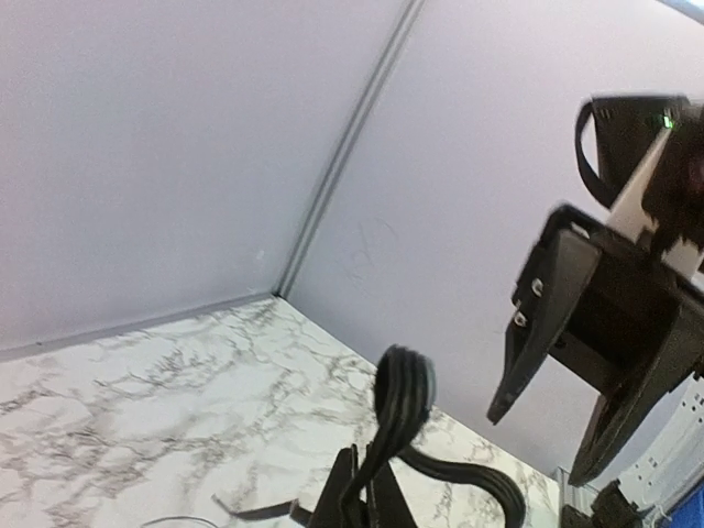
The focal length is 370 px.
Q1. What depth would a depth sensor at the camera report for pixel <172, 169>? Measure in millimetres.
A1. 446mm

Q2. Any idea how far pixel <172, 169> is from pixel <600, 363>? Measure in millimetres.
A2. 506mm

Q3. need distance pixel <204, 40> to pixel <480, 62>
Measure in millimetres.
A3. 509mm

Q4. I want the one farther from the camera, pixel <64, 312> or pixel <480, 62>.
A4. pixel <480, 62>

